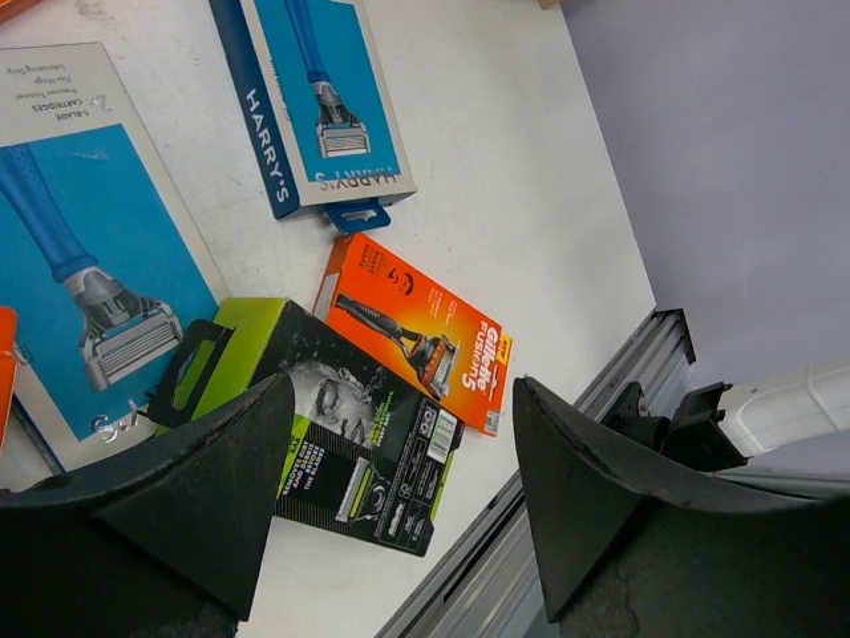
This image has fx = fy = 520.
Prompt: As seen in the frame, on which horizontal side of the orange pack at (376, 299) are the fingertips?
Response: right

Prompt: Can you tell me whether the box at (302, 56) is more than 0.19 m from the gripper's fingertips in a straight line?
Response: Yes

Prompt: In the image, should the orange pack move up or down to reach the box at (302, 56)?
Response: up

